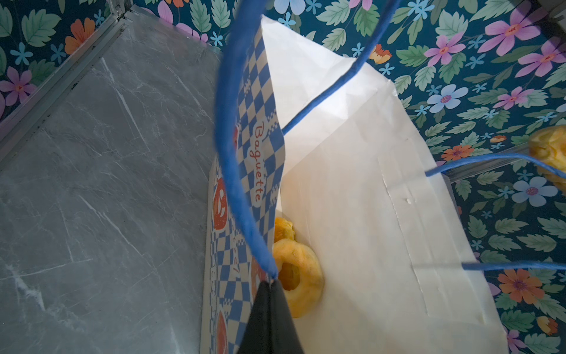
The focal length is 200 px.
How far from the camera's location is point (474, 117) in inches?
22.92

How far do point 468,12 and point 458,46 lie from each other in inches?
2.59

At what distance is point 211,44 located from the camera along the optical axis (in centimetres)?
52.9

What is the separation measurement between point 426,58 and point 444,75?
0.07 metres

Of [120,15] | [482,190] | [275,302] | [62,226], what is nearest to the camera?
[275,302]

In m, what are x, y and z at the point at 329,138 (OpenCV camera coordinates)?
(0.078, -0.052, 0.272)

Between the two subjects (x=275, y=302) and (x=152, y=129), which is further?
(x=152, y=129)

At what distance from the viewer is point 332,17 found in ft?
1.45

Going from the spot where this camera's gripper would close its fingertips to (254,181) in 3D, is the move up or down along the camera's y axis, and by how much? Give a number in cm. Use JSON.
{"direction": "up", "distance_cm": 5.0}

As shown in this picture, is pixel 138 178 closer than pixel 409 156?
No

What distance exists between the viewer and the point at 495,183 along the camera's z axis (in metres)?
0.68

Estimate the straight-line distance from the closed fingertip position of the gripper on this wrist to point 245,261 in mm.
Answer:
29

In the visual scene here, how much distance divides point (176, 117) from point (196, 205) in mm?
179

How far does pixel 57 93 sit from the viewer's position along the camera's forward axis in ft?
1.13

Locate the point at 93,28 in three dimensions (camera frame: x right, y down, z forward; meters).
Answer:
(-0.401, -0.316, 0.442)

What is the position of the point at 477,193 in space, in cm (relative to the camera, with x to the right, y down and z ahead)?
(75.2, 5.1, 71.9)

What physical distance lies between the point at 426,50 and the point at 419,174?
18.21 inches

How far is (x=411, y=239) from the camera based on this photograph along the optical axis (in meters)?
0.18

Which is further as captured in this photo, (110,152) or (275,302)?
(110,152)

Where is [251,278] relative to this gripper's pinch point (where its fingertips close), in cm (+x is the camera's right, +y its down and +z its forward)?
(-1.1, 0.1, 1.6)

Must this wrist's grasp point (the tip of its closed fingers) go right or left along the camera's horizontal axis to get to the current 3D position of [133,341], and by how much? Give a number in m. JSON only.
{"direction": "left", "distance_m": 0.182}

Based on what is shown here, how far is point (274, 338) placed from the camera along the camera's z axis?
6.2cm

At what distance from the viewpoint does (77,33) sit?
0.41 m

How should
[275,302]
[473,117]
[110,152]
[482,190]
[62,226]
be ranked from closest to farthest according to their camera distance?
[275,302], [62,226], [110,152], [473,117], [482,190]

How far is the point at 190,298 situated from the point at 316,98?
1.033 ft

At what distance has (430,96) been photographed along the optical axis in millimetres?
552

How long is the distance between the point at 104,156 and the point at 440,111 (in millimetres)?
833
